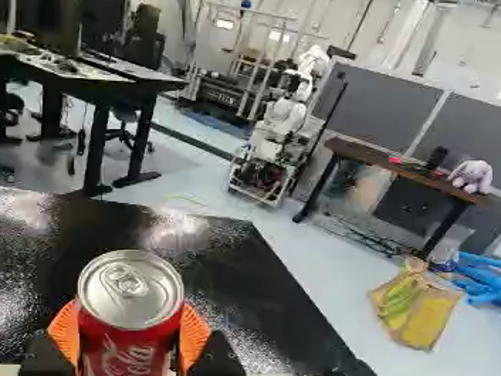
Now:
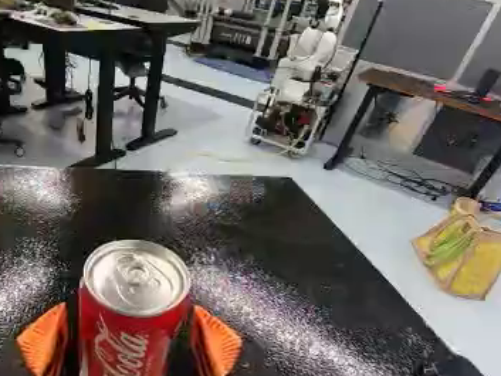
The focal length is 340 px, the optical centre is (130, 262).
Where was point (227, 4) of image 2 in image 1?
[214, 68]
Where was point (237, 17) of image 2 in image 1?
[222, 80]
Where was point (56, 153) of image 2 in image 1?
[45, 183]
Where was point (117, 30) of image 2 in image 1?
[113, 81]
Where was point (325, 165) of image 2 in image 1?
[294, 218]
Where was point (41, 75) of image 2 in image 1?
[39, 111]
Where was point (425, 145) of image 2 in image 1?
[381, 208]
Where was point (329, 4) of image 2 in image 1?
[301, 80]
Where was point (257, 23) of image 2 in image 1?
[240, 87]
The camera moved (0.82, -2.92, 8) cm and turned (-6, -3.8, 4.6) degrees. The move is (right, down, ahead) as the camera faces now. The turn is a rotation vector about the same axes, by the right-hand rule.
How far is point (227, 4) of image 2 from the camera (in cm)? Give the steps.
Match in image 1: (214, 68)
Lens distortion: small
Without the rotation = (214, 68) rotated by (6, 3.8, -4.6) degrees = (226, 6)
Parallax in y = 6 - 4 = 2 px, too small to triangulate
Estimated depth ~ 504.7 cm
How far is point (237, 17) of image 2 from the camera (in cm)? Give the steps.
Match in image 1: (222, 80)
Lens distortion: small
Without the rotation = (222, 80) rotated by (6, 3.8, -4.6) degrees = (236, 18)
Parallax in x = 236 - 237 = -1 px, too small to triangulate
Estimated depth ~ 460.0 cm
